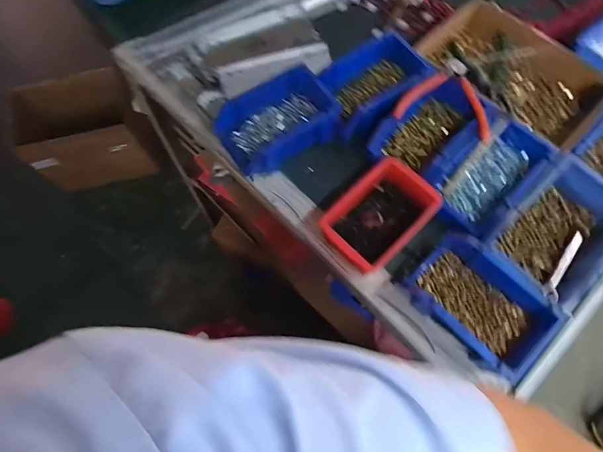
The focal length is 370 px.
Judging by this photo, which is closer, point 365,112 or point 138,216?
point 365,112

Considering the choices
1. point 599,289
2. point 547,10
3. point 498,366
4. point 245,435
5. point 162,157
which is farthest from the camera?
point 162,157

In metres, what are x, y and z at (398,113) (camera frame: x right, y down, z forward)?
(0.133, -0.154, 0.505)

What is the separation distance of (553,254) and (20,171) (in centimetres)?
144.6

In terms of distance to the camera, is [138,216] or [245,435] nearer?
[245,435]

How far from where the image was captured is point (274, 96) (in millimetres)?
555

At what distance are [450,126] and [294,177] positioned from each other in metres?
0.253

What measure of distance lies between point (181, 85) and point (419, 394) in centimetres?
58.7

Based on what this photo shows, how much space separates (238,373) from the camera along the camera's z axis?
5.81 inches

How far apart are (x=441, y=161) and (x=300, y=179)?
223 millimetres

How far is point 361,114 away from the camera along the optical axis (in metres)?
0.542

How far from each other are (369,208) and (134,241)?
3.688ft

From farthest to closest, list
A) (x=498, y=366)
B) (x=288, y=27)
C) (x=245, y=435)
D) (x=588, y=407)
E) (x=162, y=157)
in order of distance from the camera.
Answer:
(x=162, y=157)
(x=288, y=27)
(x=588, y=407)
(x=498, y=366)
(x=245, y=435)

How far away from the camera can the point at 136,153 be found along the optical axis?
4.296 feet

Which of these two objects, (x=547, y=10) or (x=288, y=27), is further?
(x=547, y=10)

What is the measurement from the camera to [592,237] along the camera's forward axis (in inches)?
19.39

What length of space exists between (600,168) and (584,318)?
0.696 feet

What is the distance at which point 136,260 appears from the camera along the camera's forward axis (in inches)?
54.20

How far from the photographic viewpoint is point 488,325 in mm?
447

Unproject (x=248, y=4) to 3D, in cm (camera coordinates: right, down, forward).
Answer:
(-8.9, -37.6, 64.2)

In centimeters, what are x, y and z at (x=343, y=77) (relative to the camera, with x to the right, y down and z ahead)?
(6.6, -22.9, 57.4)

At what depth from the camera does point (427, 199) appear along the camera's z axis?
48.8cm

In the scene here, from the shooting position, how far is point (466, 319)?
0.448 m
